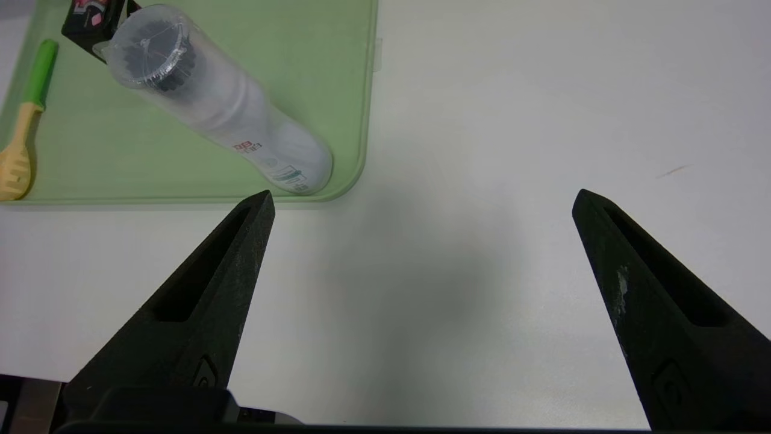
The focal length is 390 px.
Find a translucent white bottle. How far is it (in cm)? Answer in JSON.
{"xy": [167, 62], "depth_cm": 14.9}
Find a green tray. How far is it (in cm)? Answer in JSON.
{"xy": [108, 143], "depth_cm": 34.9}
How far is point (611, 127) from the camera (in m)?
0.25
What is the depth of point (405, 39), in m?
0.30
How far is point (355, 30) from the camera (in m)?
0.31
